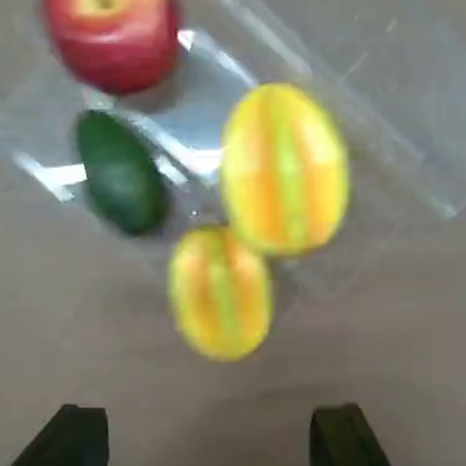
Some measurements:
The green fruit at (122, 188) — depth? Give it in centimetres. Around 33.0 cm.
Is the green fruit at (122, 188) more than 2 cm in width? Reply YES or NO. YES
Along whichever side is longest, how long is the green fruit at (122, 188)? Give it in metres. Approximately 0.094 m.
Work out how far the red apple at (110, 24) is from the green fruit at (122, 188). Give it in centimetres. Somewhere around 11.2 cm.
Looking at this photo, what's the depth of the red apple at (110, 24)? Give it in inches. It's 9.6 in away.
